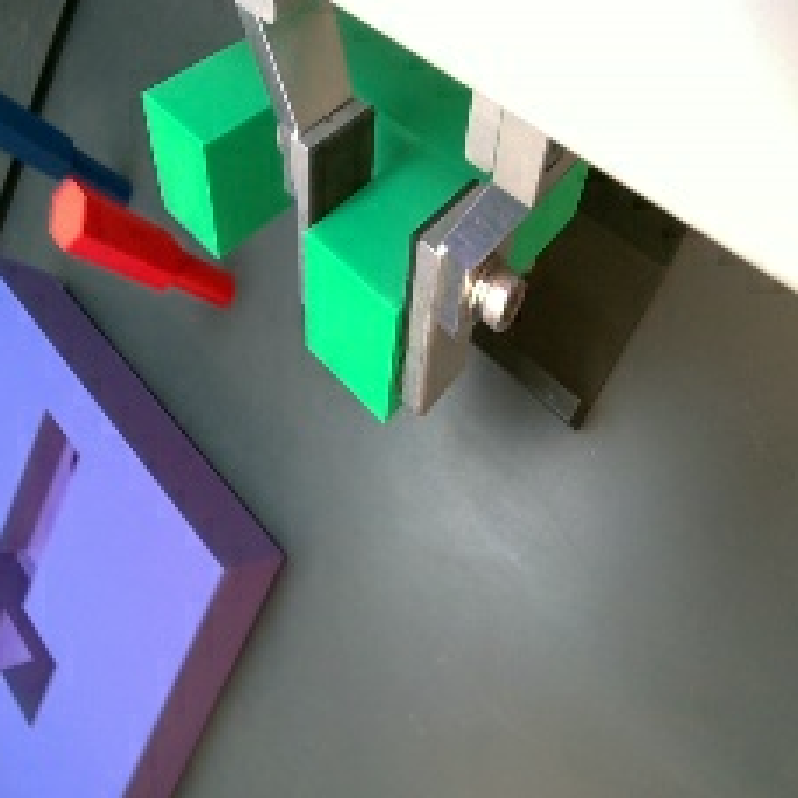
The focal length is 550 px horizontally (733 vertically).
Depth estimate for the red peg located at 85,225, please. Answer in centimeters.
I'd estimate 22 centimeters.
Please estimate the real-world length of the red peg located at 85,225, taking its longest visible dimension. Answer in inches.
It's 4 inches long.
